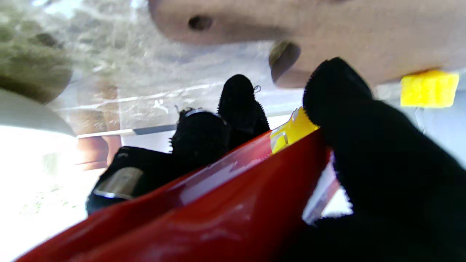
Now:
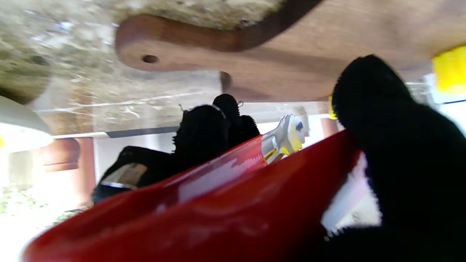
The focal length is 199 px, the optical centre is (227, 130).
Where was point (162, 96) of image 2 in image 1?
[197, 86]
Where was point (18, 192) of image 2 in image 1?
[51, 192]
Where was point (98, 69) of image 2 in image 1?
[125, 50]
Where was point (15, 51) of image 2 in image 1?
[15, 27]
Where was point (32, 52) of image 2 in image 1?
[37, 27]
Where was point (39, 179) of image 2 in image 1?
[70, 178]
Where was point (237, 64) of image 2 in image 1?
[319, 27]
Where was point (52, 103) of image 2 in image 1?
[75, 100]
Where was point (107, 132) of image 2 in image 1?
[134, 129]
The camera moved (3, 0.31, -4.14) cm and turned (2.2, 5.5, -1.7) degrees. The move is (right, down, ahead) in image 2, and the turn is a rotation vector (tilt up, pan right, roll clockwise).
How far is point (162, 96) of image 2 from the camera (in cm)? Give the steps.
In image 1: (197, 86)
Lens distortion: small
Without the rotation = (197, 86) rotated by (-2.2, -5.5, 1.7) degrees = (179, 92)
Disparity in x = 179 - 162 = 17 px
Pixels from centre = 179 - 227 = -48 px
Depth = (focal length · move right - pixels from centre · move ahead) / disparity = (199 · 3 - (-48) · (-4.14)) / 17 = (597 - 198.72) / 17 = 398.28 / 17 = 23.4 cm
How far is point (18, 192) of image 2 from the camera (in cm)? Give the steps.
In image 1: (51, 192)
Lens distortion: small
Without the rotation = (51, 192) rotated by (-2.2, -5.5, 1.7) degrees = (9, 201)
Disparity in x = 9 - 18 = -9 px, too small to triangulate
Depth by eye ≈ 42.2 cm
